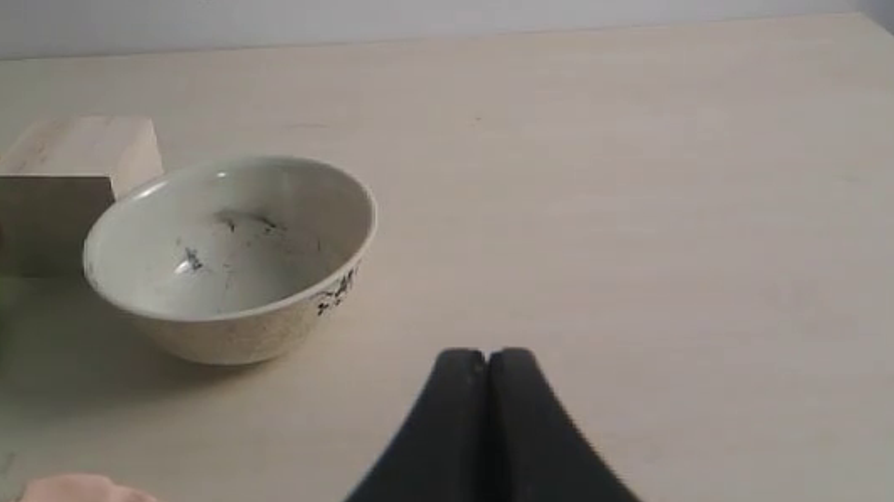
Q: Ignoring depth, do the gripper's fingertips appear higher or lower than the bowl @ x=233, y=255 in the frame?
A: lower
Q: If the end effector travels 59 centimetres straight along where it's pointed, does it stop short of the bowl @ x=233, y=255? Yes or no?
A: no
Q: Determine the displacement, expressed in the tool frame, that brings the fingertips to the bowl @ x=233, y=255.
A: left: 12.3 centimetres, down: 10.9 centimetres, forward: 28.3 centimetres
